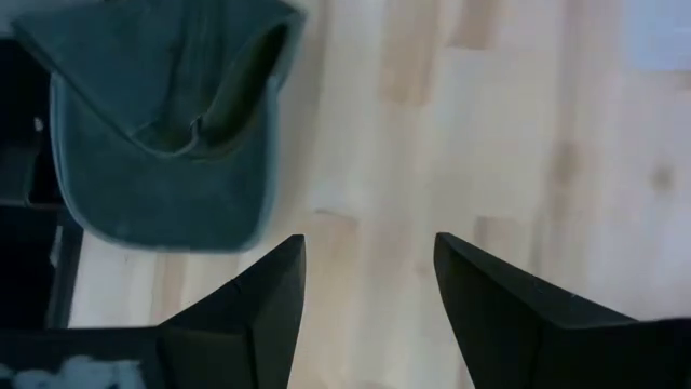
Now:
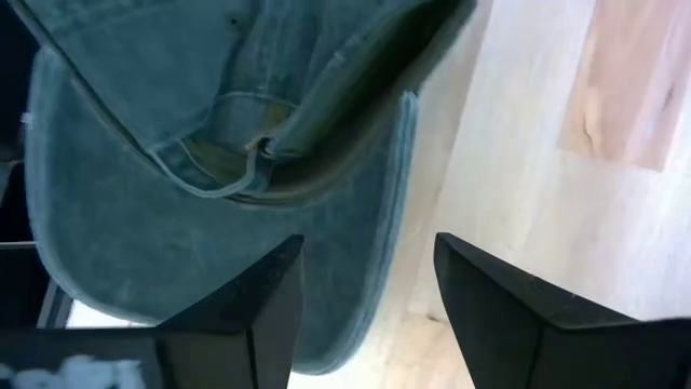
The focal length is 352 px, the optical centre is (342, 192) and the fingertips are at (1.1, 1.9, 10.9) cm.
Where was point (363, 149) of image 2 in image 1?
[257, 113]
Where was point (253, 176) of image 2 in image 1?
[197, 141]
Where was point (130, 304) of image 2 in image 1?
[126, 235]
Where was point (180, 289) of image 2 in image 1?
[158, 221]
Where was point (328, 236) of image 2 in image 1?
[245, 171]
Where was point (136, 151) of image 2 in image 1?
[120, 135]
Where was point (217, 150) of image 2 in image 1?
[172, 128]
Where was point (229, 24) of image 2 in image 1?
[168, 52]
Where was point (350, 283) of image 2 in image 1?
[256, 201]
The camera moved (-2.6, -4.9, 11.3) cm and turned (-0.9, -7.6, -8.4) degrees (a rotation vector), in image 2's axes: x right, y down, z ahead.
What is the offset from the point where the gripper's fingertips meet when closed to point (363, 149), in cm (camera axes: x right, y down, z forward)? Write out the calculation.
In image 1: (257, 113)
Lens distortion: small
With the camera's turn undone = (257, 113) rotated by (0.9, 7.6, 8.4) degrees = (317, 101)
Parallax in y = 101 - 149 = -48 px
Pixels from centre = 101 - 192 = -91 px
Depth = (focal length * move down - pixels from centre * move ahead) / parallax = (352 * (-4.9) - (-91) * 11.3) / (-48) = (-1724.8 - (-1028.3)) / (-48) = -696.5 / (-48) = 14.5 cm
Right of the camera = (x - centre x) * depth / focal length = (363 - 342) * 14.5 / 352 = 0.9 cm
Down from the camera = (y - centre y) * depth / focal length = (149 - 192) * 14.5 / 352 = -1.8 cm
Offset = (right, down, depth) - fingertips = (0.9, -1.8, 14.5) - (1.1, 1.9, 10.9) = (-0.2, -3.7, 3.6) cm
Between the fingers? no
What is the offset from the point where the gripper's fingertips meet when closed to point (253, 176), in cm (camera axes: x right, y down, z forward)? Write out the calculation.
In image 1: (197, 141)
Lens distortion: small
With the camera's turn undone = (197, 141) rotated by (0.9, 7.6, 8.4) degrees = (257, 121)
Parallax in y = 121 - 176 = -55 px
Pixels from centre = 121 - 192 = -71 px
Depth = (focal length * move down - pixels from centre * move ahead) / parallax = (352 * (-4.9) - (-71) * 11.3) / (-55) = (-1724.8 - (-802.3)) / (-55) = -922.5 / (-55) = 16.8 cm
Right of the camera = (x - centre x) * depth / focal length = (253 - 342) * 16.8 / 352 = -4.2 cm
Down from the camera = (y - centre y) * depth / focal length = (176 - 192) * 16.8 / 352 = -0.8 cm
Offset = (right, down, depth) - fingertips = (-4.2, -0.8, 16.8) - (1.1, 1.9, 10.9) = (-5.3, -2.7, 5.9) cm
Between the fingers? no
